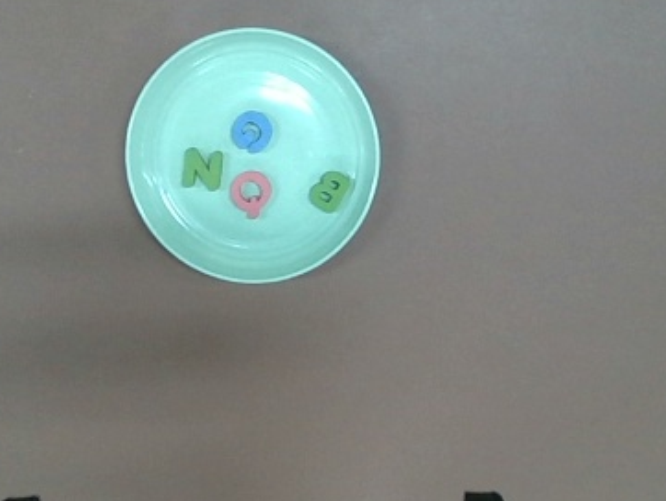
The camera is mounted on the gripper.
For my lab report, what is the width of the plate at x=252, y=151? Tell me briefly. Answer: 19.9 centimeters wide.
